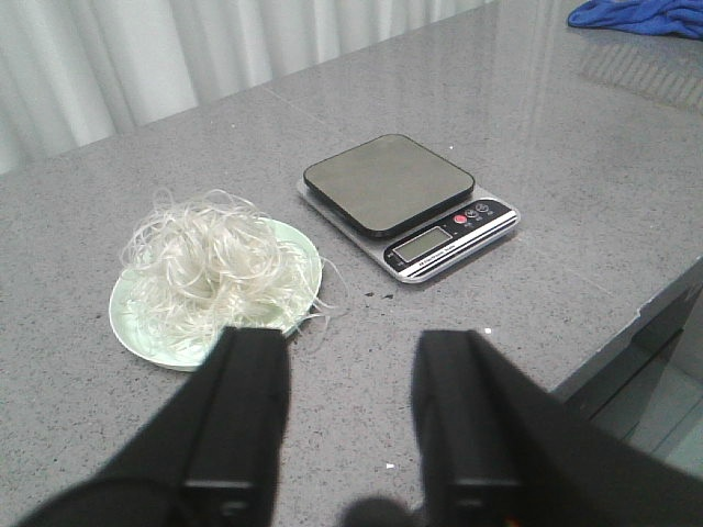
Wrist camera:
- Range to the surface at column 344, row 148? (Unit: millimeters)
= 676
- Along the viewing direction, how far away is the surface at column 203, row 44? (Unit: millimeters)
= 791
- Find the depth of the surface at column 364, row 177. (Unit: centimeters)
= 55.4
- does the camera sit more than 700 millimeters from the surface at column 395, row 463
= No.
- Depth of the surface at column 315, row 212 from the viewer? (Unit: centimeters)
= 57.4
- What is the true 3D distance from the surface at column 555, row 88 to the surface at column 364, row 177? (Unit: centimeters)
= 37.4
